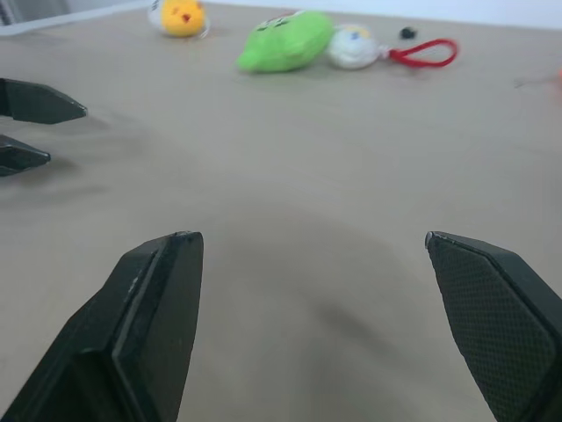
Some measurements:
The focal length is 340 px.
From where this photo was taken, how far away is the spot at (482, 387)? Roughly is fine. 3 in.
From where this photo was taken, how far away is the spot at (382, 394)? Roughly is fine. 4 in.
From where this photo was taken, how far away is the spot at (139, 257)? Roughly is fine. 3 in.
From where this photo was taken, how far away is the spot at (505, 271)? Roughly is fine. 3 in.
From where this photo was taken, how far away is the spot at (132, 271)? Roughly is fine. 3 in.
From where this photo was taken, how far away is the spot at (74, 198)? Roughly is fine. 9 in.
